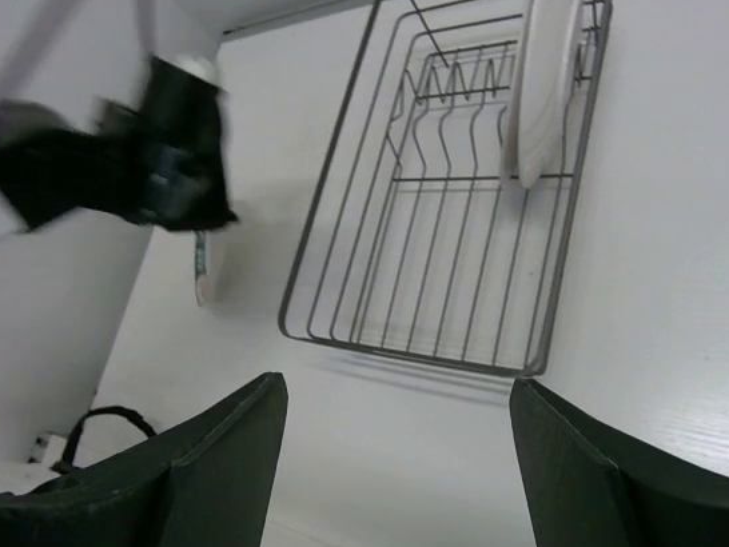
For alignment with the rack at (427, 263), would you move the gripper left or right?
right

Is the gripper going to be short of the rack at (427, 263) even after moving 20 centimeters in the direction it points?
yes

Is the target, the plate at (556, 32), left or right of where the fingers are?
right

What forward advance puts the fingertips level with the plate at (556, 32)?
about 31.0 centimeters

